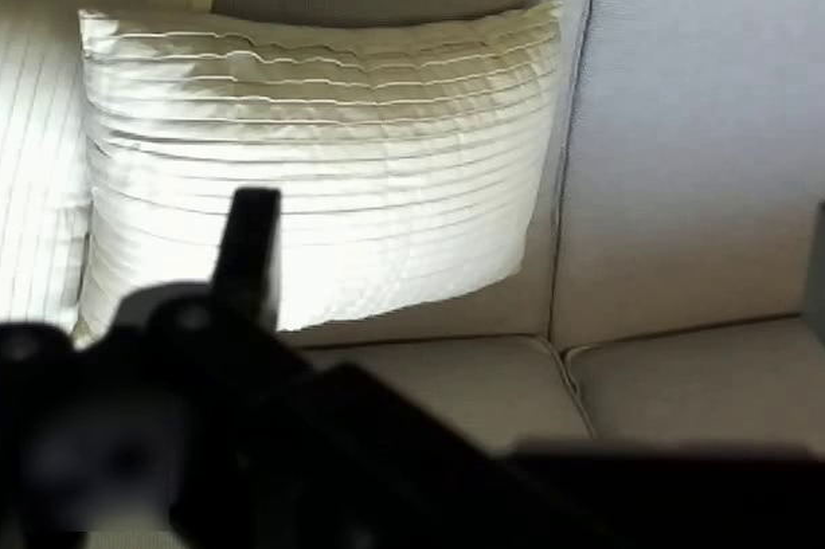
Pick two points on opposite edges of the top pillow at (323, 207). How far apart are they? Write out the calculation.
Actual size ≈ 23.2 cm
Edges: (320, 28), (326, 323)
Size in pixels = sqrt((326 - 320)^2 + (323 - 28)^2) = 295 px
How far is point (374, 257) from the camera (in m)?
0.74
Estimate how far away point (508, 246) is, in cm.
84.3
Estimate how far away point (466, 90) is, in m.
0.76
